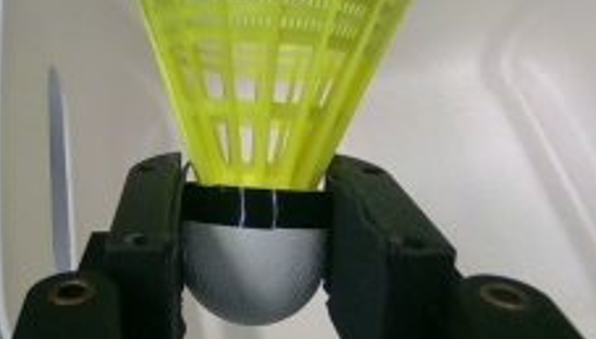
Input: dist point [555, 203] to point [219, 277], in m? Tell me briefly.
Output: About 0.247 metres, straight-line.
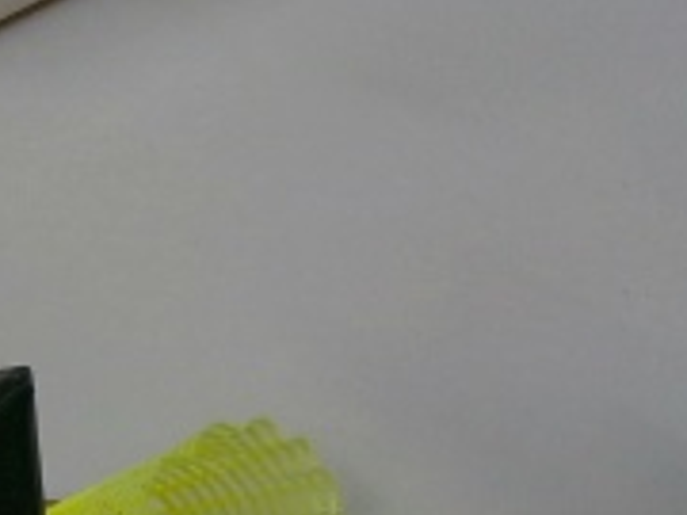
Input: dist point [616, 379] to point [223, 116], in m? Tell me briefly.
Output: About 0.177 metres, straight-line.
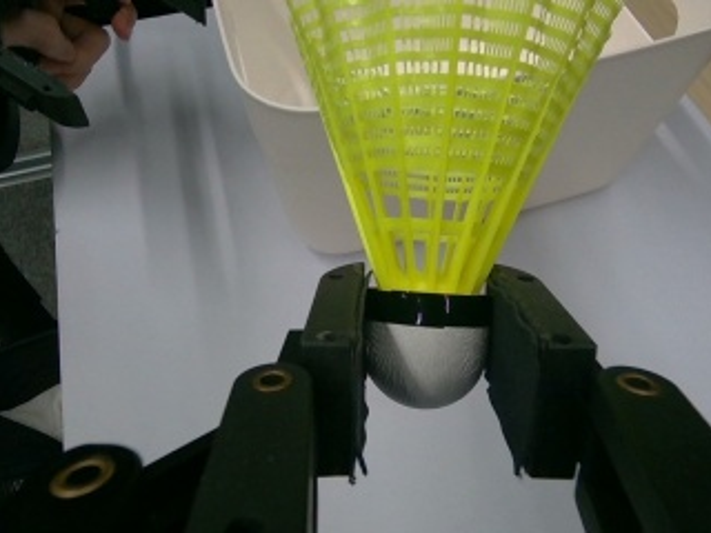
Input: dist point [89, 278] to point [165, 243], in m? Tell me briefly.
Output: About 0.053 metres, straight-line.
